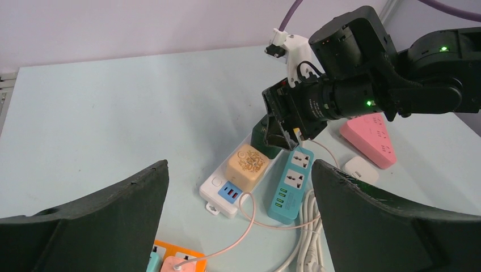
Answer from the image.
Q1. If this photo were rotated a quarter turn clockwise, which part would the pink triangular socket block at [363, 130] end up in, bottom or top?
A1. bottom

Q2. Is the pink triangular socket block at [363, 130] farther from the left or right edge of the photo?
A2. left

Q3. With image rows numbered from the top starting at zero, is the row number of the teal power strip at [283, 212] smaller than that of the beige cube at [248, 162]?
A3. no

